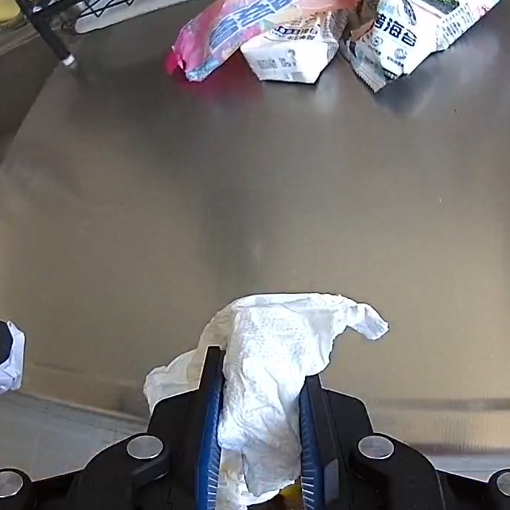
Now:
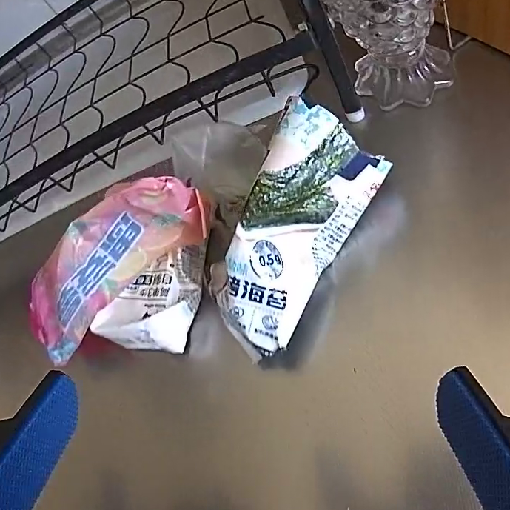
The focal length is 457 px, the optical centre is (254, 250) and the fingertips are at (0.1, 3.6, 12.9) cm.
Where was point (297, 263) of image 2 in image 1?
[423, 31]
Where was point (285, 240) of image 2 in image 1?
[419, 11]
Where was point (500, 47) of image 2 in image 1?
out of view
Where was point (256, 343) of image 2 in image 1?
[386, 67]
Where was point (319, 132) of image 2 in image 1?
out of view
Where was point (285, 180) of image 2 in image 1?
out of view
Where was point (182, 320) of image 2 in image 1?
[321, 58]
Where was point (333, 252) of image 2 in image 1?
[447, 42]
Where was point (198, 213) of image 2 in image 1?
out of view
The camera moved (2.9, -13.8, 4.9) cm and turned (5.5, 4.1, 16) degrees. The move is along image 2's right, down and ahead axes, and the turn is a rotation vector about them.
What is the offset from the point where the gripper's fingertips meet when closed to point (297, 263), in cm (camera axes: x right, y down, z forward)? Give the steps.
Same point in image 1: (423, 31)
Lens distortion: too large to triangulate
Estimated depth ≈ 20.9 cm
Right of the camera = (x - centre x) × depth / focal length = (297 - 254) × 20.9 / 457 = 2.0 cm
Down from the camera = (y - centre y) × depth / focal length = (263 - 250) × 20.9 / 457 = 0.6 cm
Offset = (right, down, depth) - fingertips = (2.0, 0.6, 20.9) - (0.1, 3.6, 12.9) = (1.9, -3.0, 8.0) cm
Between the fingers? no
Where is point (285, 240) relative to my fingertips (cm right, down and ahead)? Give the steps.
Same point in image 1: (419, 11)
Lens distortion: too large to triangulate
Estimated depth ≈ 20.9 cm
Right of the camera = (x - centre x) × depth / focal length = (285 - 254) × 20.9 / 457 = 1.4 cm
Down from the camera = (y - centre y) × depth / focal length = (240 - 250) × 20.9 / 457 = -0.5 cm
Offset = (right, down, depth) - fingertips = (1.4, -0.5, 20.9) - (0.1, 3.6, 12.9) = (1.3, -4.1, 8.0) cm
Between the fingers? no
